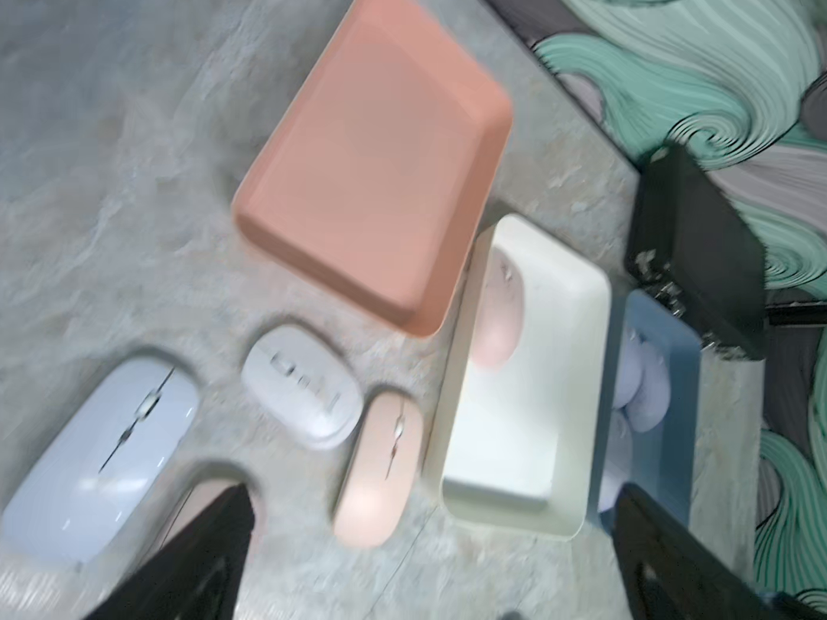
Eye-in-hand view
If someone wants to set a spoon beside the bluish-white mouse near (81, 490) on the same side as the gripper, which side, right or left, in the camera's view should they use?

Right.

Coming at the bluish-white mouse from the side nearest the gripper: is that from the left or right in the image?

Right.

